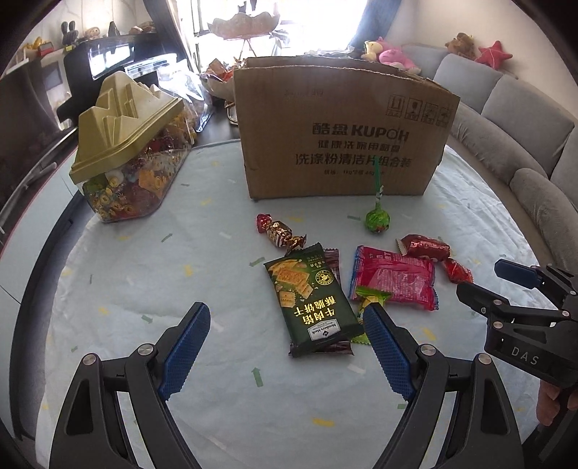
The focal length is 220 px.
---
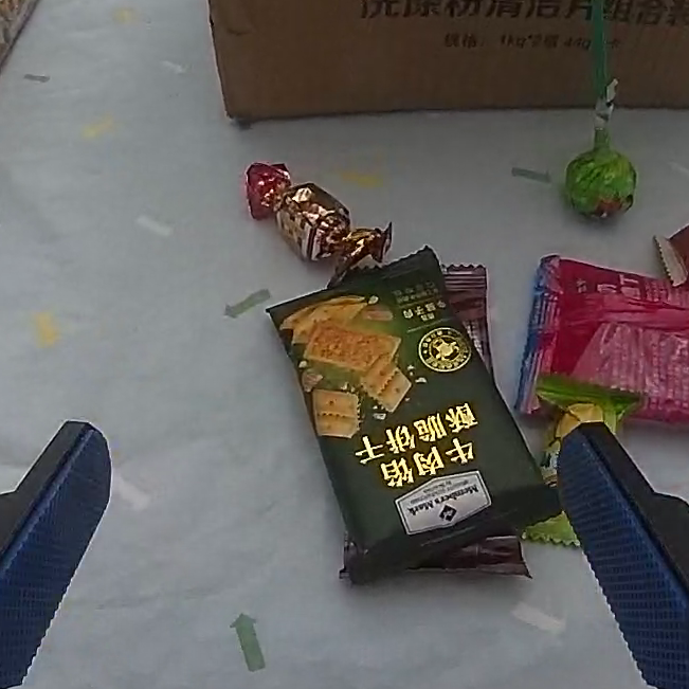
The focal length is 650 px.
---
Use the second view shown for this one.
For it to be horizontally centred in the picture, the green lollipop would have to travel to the left.
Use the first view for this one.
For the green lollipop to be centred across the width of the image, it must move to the left.
